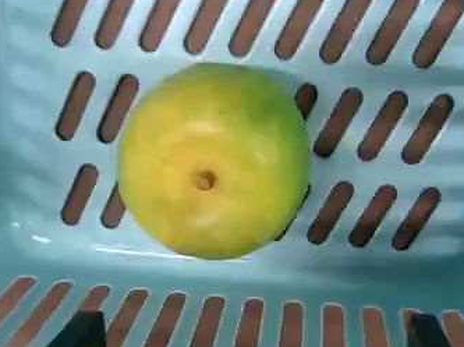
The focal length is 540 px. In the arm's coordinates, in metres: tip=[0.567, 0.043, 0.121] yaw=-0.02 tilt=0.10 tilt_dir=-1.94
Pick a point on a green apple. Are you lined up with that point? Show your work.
Green apple: pixel (213, 158)
Spot straight below the gripper: (275, 240)
Offset right in the picture ≈ -0.023 m
Offset up in the picture ≈ 0.036 m
Picture right, in the arm's axes = (cos(yaw), sin(yaw)) = (cos(-0.02), sin(-0.02)) = (1.000, -0.020)
Picture up, in the arm's axes = (-sin(yaw), cos(yaw)) = (0.020, 1.000)
Move = offset right · picture right + offset up · picture up = -0.023 · (1.000, -0.020) + 0.036 · (0.020, 1.000) = (-0.022, 0.036) m
Goal = tip + move = (0.567, 0.043) + (-0.022, 0.036) = (0.545, 0.079) m
Distance to move = √((-0.022)² + 0.036²) = 0.042 m
Lined up (within 0.02 m)? 0.042 ≥ 0.02, so no
